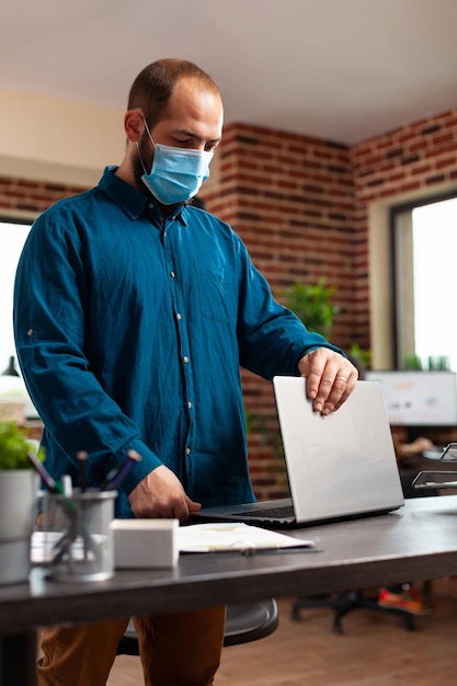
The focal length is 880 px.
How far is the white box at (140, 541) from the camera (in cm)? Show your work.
Opposite edges: (113, 544), (178, 544)
Real size parallel to the image plane ~ 7.1 cm
Apparent size = 178 - 113 = 65 px
Distance = focal length * real size / apparent size = 880 * 7.1 / 65 = 96.1 cm
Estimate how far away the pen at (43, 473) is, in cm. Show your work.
Opposite edges: (28, 454), (61, 493)
Real size parallel to the image plane ~ 5.3 cm
Apparent size = sqrt((61 - 28)**2 + (493 - 454)**2) = 51 px
Distance = focal length * real size / apparent size = 880 * 5.3 / 51 = 91.5 cm
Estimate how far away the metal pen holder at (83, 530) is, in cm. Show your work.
Opposite edges: (79, 491), (79, 581)
Real size parallel to the image plane ~ 9.2 cm
Apparent size = 581 - 491 = 90 px
Distance = focal length * real size / apparent size = 880 * 9.2 / 90 = 90.0 cm
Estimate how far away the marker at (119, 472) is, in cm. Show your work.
Opposite edges: (136, 452), (105, 491)
Real size parallel to the image plane ~ 5.4 cm
Apparent size = sqrt((136 - 105)**2 + (491 - 452)**2) = 50 px
Distance = focal length * real size / apparent size = 880 * 5.4 / 50 = 95.0 cm
